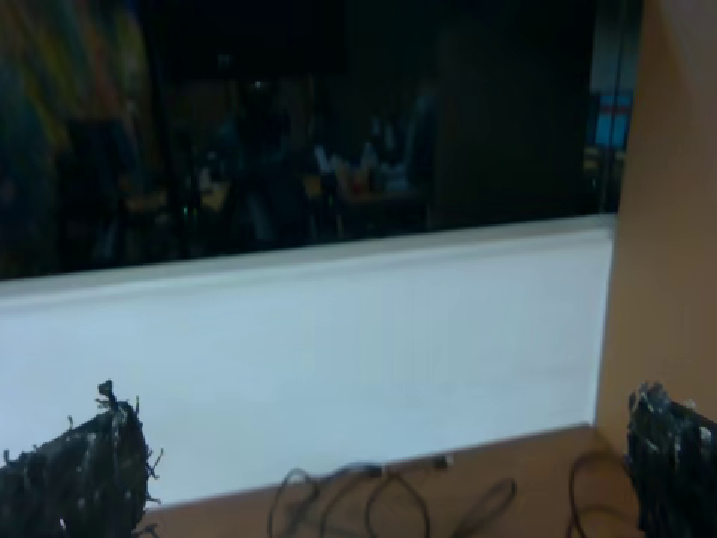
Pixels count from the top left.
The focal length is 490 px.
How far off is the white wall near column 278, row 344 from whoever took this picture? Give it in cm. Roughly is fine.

It's 70 cm away.

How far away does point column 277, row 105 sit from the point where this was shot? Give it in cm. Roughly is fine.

Close to 138 cm.

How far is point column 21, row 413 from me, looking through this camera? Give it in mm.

671 mm.

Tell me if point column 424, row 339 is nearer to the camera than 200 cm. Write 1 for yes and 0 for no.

1

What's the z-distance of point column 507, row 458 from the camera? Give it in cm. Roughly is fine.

About 80 cm from the camera.

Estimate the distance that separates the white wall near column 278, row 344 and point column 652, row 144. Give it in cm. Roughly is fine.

Around 58 cm.

